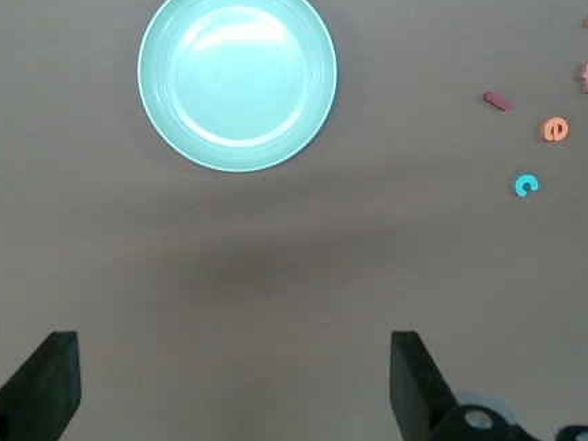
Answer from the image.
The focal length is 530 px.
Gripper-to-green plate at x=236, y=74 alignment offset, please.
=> Left 25 mm, up 100 mm.
